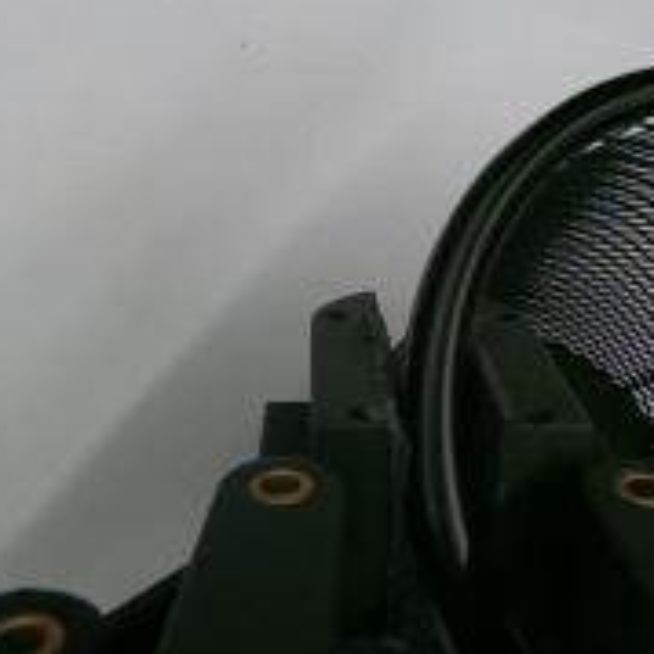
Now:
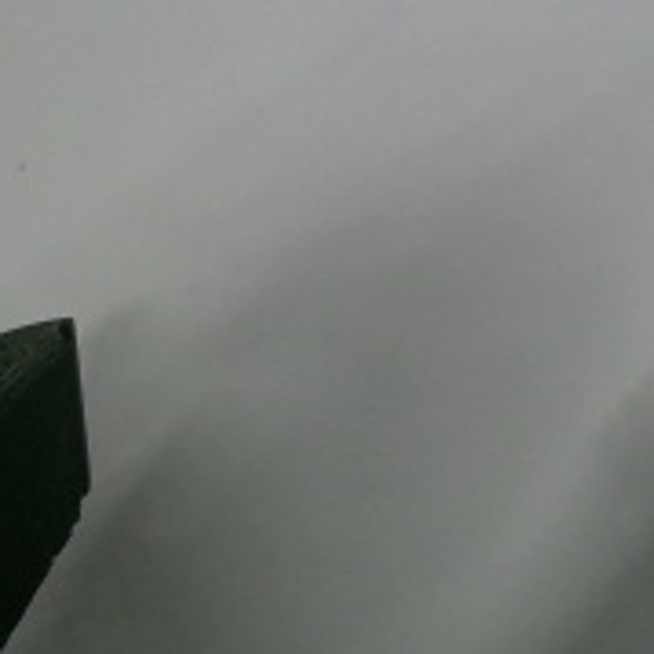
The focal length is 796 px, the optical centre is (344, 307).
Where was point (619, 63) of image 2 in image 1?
out of view
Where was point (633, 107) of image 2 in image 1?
out of view
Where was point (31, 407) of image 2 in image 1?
on the gripper
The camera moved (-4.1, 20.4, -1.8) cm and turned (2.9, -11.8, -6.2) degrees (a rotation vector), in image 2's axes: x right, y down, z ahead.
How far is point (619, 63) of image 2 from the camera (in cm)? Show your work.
Same point in image 1: out of view, so can't triangulate
Depth by eye ≈ 13.9 cm
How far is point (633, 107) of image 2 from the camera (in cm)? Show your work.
Same point in image 1: out of view, so can't triangulate
Depth by eye ≈ 13.6 cm
